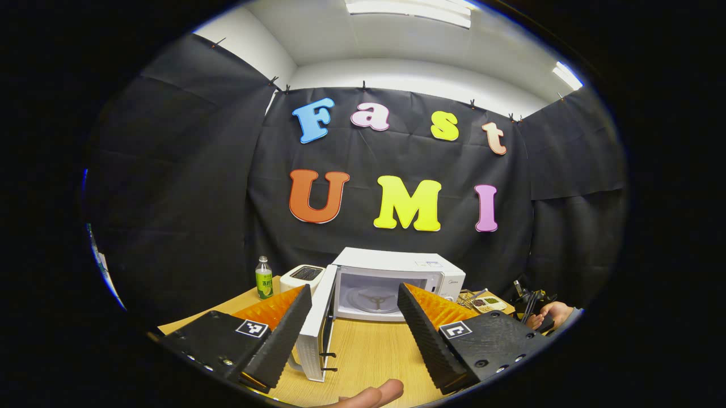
Please determine whether the spot at <233, 182> is closer to the camera than the white microwave at pixel <397, 263>.
no
how far the spot at <262, 265> from the white toaster at pixel <303, 276>
In millimetres, please. Leave out the unit.
149
The white toaster at pixel <303, 276> or the spot at <264, 245>: which one is nearer the camera?
white toaster at pixel <303, 276>
Let me know the depth of the green bottle at pixel <264, 277>. In millimetres, please. Leave out the unit.
498
am i right that the spot at <422, 130> is further from camera than the spot at <224, 171>
yes
What is the distance between the camera and the spot at <236, 139>? In millimetres, please. Leave out the unit.
742
If you stretched a string from the spot at <233, 182> straight to the spot at <224, 171>, how long would it be? In millimetres, please. Leave out the unit.
84
how much further is the spot at <490, 183> than the spot at <262, 265> from the cam
In millimetres, please. Leave out the unit.
312
